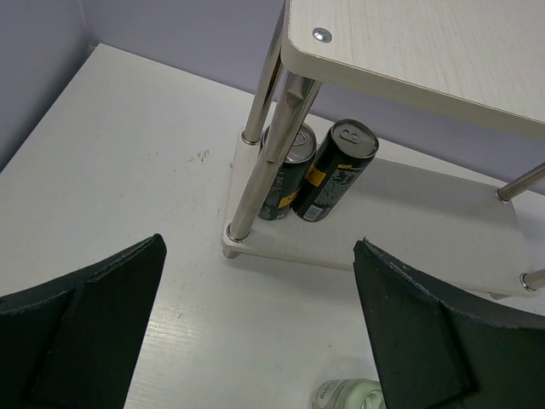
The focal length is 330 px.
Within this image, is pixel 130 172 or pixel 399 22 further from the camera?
pixel 130 172

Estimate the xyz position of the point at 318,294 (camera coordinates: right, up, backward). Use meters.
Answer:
(0.070, -0.128, -0.486)

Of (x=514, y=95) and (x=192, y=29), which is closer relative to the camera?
(x=514, y=95)

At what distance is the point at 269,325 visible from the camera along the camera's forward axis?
449 mm

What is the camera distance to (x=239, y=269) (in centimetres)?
47.3

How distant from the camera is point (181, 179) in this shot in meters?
0.516

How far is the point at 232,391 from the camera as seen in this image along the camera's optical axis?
15.78 inches

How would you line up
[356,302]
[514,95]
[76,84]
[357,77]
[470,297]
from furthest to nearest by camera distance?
[76,84] > [356,302] > [514,95] > [357,77] > [470,297]

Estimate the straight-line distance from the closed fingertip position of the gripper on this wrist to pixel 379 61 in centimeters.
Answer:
13.2

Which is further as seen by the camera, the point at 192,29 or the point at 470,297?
the point at 192,29

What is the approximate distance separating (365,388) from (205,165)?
38.1 centimetres

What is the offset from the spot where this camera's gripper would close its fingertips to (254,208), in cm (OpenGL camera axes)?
(-1.2, 1.6, -20.5)

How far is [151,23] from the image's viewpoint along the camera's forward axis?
0.557 m

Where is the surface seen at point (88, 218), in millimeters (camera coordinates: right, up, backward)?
(-249, -16, -452)

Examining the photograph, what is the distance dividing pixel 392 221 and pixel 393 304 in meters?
0.427

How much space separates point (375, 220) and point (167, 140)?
35.1 centimetres

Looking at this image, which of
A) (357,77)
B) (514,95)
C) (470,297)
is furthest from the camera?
(514,95)

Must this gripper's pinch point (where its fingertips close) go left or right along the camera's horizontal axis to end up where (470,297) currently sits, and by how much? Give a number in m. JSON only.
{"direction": "right", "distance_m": 0.057}

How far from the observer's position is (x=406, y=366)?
9.2 cm

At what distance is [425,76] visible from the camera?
0.657 feet

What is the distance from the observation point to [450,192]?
0.562 meters

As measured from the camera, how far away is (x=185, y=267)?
45.4 cm

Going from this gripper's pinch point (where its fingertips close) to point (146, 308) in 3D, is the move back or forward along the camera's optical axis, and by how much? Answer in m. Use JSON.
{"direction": "back", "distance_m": 0.019}

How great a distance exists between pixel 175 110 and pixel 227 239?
0.281 m

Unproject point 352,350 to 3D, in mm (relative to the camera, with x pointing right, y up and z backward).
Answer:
(114, -200, -461)

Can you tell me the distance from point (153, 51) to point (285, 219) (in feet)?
1.338

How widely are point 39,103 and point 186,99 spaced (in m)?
0.226
